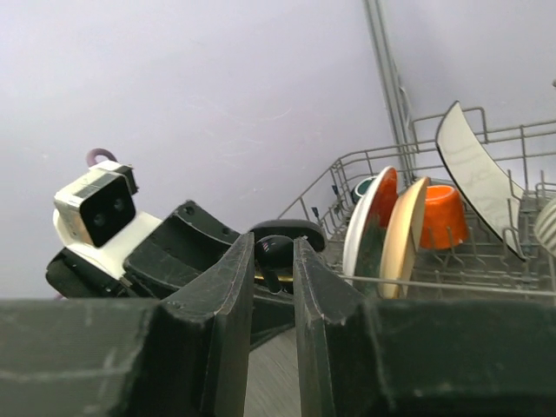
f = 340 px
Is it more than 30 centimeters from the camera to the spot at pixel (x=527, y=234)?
yep
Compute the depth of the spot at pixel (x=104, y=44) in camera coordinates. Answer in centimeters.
56.3 centimeters
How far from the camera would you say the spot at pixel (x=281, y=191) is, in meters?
0.780 meters
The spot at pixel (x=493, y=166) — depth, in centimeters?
59.2 centimeters
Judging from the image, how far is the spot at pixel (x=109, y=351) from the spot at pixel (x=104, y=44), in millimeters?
663 millimeters
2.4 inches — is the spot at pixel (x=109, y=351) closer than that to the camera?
yep
